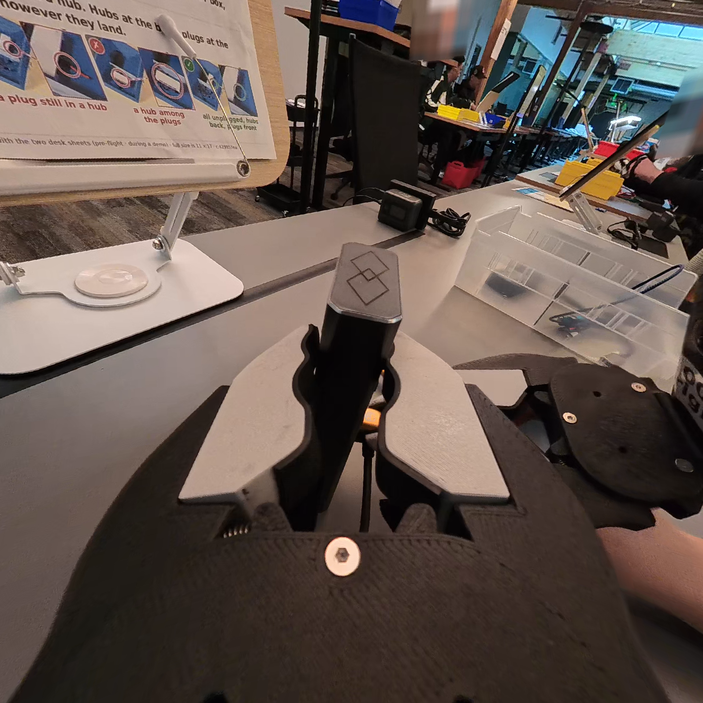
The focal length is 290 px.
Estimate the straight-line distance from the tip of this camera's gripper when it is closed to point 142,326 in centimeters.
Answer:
24.1

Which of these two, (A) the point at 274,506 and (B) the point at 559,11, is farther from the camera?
(B) the point at 559,11

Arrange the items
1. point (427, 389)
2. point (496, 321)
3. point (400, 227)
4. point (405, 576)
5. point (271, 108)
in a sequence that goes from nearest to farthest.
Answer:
point (405, 576) < point (427, 389) < point (271, 108) < point (496, 321) < point (400, 227)

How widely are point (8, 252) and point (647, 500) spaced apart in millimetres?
2249

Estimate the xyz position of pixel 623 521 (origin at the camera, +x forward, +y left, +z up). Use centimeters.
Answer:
(12.1, -11.2, -7.0)

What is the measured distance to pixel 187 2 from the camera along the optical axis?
207 millimetres

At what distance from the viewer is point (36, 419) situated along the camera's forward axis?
20.6cm

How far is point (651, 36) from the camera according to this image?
4.470 metres

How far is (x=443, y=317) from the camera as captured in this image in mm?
408

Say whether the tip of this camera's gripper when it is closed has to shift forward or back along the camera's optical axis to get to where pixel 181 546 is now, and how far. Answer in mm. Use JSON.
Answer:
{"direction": "back", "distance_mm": 89}

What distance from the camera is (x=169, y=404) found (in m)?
0.234

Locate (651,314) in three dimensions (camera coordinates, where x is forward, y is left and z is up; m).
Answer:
(0.333, -0.339, 0.041)

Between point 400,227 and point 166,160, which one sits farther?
point 400,227

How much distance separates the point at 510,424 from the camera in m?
0.079

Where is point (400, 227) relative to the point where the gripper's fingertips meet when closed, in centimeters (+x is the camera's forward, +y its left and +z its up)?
(46.7, -10.1, 24.8)

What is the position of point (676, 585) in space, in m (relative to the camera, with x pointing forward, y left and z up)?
(0.159, -0.175, -0.126)

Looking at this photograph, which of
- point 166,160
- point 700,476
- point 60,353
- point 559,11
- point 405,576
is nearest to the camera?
point 405,576

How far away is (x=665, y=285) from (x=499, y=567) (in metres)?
0.633

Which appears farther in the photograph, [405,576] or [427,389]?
[427,389]

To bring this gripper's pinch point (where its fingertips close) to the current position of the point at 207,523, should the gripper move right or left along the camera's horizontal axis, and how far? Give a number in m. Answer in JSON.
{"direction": "left", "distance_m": 0.028}

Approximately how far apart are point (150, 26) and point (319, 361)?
0.267 m

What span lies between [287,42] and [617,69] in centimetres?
528.6

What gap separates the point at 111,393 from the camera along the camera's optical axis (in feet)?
0.758

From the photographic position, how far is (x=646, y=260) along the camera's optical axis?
18.18 inches

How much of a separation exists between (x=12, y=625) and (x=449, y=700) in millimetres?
216

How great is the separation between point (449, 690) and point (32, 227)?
2.427m

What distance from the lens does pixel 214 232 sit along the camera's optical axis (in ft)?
1.477
